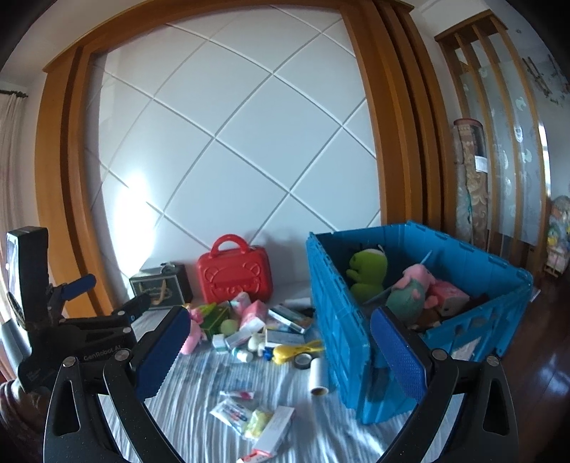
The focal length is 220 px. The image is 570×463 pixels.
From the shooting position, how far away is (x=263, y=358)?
23.29 inches

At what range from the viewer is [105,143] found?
77.8 cm

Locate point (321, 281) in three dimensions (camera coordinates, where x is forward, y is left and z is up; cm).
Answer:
(45.2, -8.6, -8.1)

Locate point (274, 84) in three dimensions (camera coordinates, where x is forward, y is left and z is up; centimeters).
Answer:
(82.8, 3.1, 73.9)

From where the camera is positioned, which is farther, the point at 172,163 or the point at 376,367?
the point at 172,163

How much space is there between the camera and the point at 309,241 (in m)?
0.702

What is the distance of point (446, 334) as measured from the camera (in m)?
0.214

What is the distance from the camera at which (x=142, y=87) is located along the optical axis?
733 mm

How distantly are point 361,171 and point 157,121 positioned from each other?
3.331ft

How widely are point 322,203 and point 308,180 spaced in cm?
12.8

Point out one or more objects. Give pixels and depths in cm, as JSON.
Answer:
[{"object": "white roll", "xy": [318, 376], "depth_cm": 45.6}, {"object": "green plush frog", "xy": [368, 272], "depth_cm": 66.3}]

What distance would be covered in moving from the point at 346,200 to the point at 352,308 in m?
0.806

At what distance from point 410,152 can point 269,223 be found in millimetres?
749

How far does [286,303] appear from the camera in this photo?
82.0cm

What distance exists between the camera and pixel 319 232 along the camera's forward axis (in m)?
1.031

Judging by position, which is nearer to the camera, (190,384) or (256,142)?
(190,384)

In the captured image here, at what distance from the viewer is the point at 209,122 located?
0.845 meters

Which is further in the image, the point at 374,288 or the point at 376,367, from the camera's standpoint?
the point at 374,288
